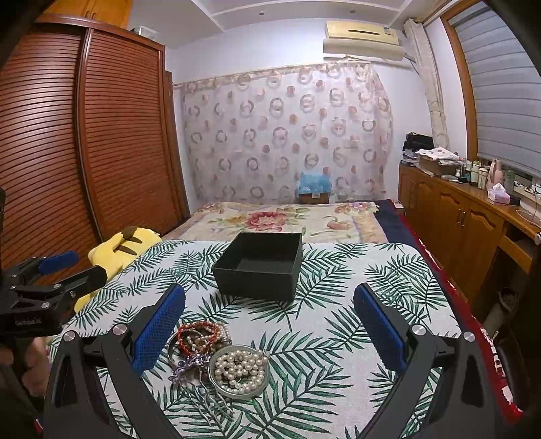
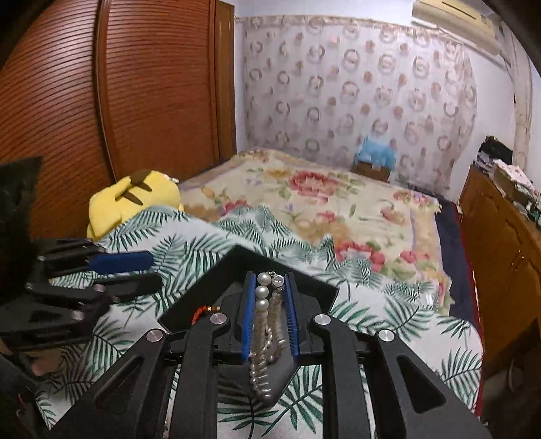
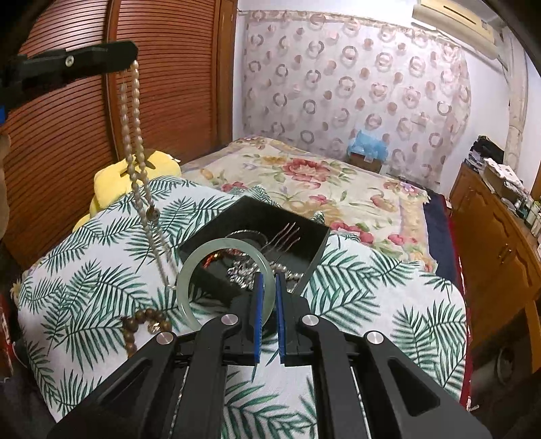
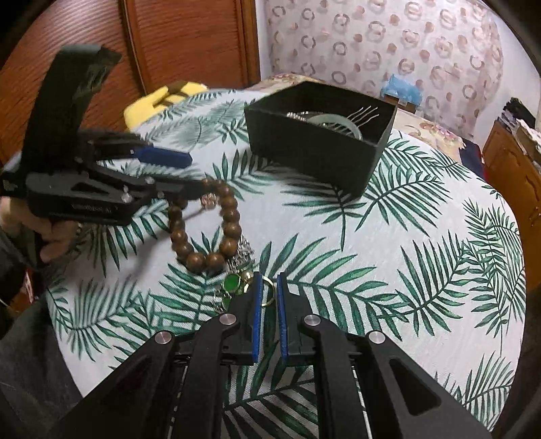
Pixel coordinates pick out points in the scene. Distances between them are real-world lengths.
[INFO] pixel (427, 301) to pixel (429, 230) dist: 0.07 m
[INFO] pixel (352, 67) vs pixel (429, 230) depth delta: 1.24 m
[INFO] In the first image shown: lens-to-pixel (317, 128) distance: 1.93 m
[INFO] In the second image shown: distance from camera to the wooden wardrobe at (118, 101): 0.57 m
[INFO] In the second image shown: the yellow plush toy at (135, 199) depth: 0.60 m
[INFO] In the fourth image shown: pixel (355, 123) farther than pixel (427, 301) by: 0.11 m
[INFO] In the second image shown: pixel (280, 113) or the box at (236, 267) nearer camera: the box at (236, 267)
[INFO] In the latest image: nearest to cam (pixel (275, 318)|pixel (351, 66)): pixel (275, 318)
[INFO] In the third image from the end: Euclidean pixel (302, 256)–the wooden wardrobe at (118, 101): 0.97 m
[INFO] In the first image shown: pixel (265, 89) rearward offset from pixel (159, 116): 0.70 m
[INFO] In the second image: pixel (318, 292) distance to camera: 0.20 m
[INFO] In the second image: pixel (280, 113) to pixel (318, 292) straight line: 2.05 m
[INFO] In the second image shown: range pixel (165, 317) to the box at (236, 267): 0.11 m
